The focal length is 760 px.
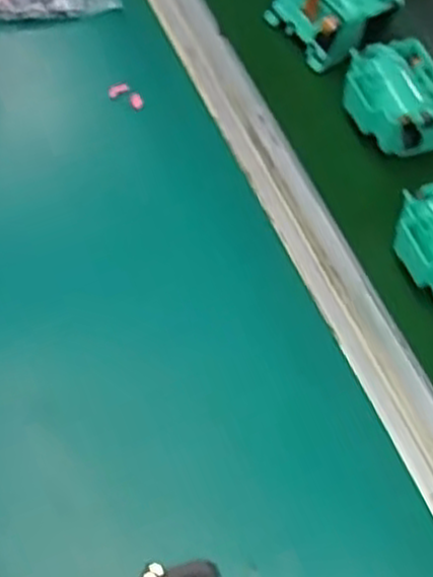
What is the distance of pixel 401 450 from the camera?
0.417 m

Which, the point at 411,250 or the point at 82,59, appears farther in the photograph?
the point at 82,59

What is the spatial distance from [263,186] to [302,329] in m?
0.105

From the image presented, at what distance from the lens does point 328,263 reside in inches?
19.92

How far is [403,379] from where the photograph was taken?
45.2 centimetres

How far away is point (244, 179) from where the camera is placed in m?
0.531

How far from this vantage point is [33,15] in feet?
2.015

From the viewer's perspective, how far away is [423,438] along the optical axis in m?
0.426

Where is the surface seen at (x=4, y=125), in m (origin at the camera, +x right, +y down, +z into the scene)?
(-0.143, -0.109, 0.545)

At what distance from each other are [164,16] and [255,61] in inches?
3.28

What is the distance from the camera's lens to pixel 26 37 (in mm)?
608

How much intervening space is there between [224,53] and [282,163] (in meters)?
0.116

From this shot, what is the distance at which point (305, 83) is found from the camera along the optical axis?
2.023ft

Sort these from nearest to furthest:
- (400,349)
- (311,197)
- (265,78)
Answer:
(400,349) → (311,197) → (265,78)

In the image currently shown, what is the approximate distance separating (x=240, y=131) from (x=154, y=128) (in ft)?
0.199

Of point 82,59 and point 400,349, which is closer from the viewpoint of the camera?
point 400,349

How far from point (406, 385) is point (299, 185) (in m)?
0.171

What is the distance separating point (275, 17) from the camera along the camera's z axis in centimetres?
64.1

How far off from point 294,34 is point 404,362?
29.8 cm

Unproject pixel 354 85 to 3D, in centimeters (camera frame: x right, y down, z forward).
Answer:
(9.7, -14.0, 55.3)

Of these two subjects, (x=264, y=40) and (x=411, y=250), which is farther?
(x=264, y=40)

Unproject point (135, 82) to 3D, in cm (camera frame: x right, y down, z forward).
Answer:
(-5.7, -14.5, 57.4)

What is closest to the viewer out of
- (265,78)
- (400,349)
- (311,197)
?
(400,349)
